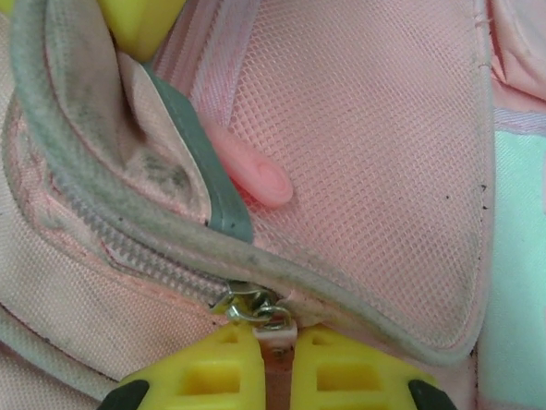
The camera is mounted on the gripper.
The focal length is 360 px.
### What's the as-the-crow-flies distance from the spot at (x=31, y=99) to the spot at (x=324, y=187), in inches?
2.7 inches

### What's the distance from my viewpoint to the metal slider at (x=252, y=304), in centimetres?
7.7 centimetres

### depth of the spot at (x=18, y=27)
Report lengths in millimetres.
65 millimetres

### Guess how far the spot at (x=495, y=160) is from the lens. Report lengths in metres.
0.135 metres

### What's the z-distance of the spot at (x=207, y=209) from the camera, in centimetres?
6.9 centimetres

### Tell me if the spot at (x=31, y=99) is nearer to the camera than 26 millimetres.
No

